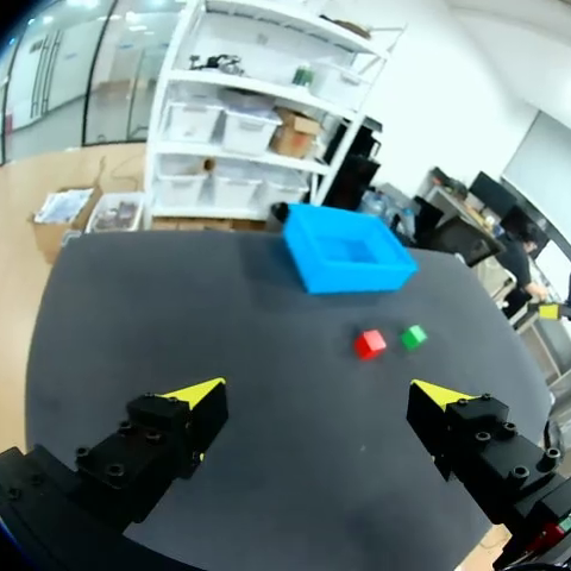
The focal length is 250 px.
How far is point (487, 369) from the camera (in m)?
0.47
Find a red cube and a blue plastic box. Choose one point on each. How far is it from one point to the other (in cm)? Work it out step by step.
Red cube: at (369, 345), depth ≈ 34.5 cm
Blue plastic box: at (345, 250), depth ≈ 53.9 cm
Gap in the image plane ≈ 16.6 cm
Depth gap = 53.9 − 34.5 = 19.4 cm
Distance = √(gap in the image plane² + depth gap²) = √(16.6² + 19.4²) = 25.5 cm
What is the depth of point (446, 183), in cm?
223.4
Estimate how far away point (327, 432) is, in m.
0.26
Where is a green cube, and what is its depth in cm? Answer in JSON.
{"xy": [414, 338], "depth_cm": 39.9}
